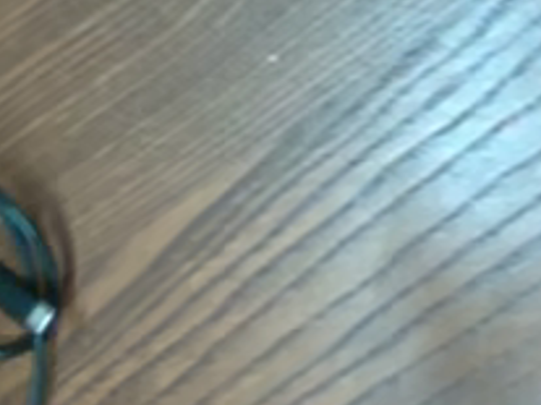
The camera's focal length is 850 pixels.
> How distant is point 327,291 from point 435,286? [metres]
It's about 0.032m.
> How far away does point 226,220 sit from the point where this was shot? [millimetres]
Maybe 269mm.
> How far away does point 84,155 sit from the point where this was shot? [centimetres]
Around 28.8cm.
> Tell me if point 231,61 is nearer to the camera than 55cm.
yep
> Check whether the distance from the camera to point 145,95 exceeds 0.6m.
nope
